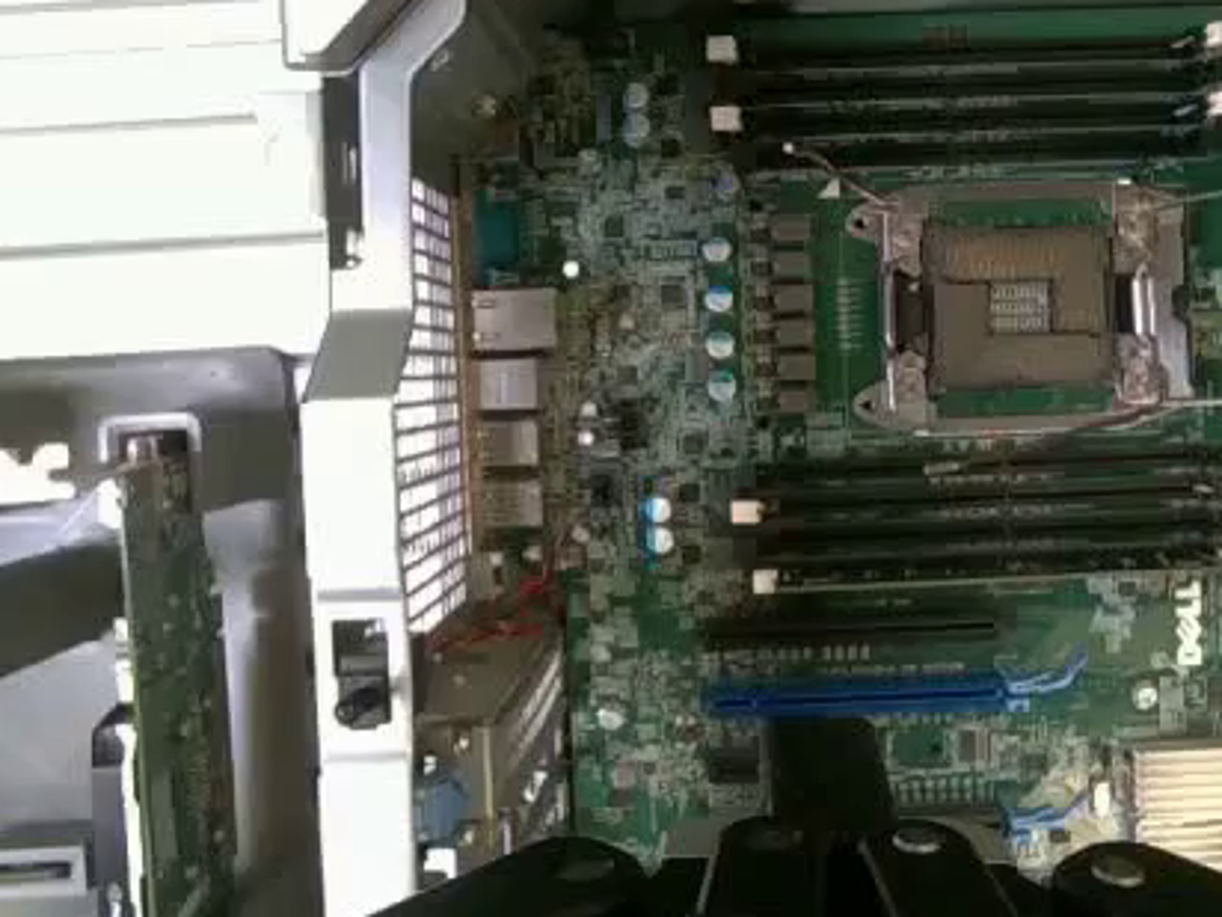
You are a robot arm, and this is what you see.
If you covered the half of the photo that does show the CPU socket, which half would stay visible, right or left?
left
Looking at this photo directly, which side of the picture is the CPU socket on, left or right?
right
